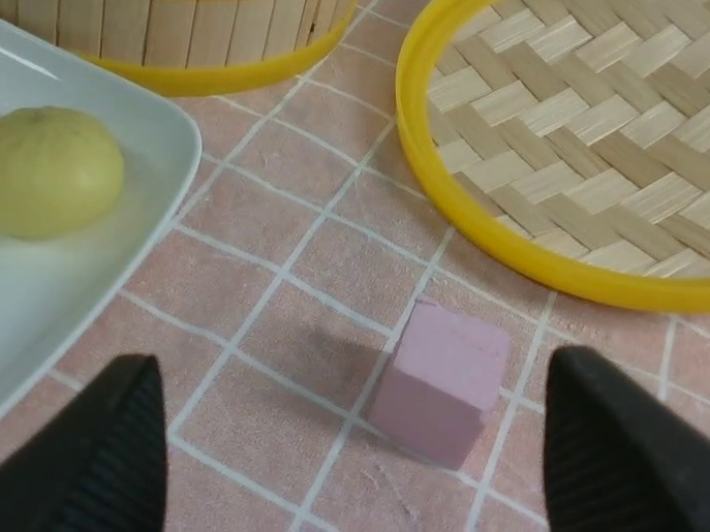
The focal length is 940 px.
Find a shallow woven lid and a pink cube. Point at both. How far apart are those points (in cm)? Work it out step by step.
Shallow woven lid: at (651, 120), depth ≈ 44.0 cm
Pink cube: at (431, 411), depth ≈ 29.8 cm
Difference across the image ≈ 15.7 cm
Depth difference = 44.0 - 29.8 = 14.2 cm
Distance = sqrt(difference across the image^2 + depth difference^2) = sqrt(15.7^2 + 14.2^2) = 21.2 cm
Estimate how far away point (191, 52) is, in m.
0.405
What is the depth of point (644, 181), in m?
0.416
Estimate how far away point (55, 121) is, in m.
0.326
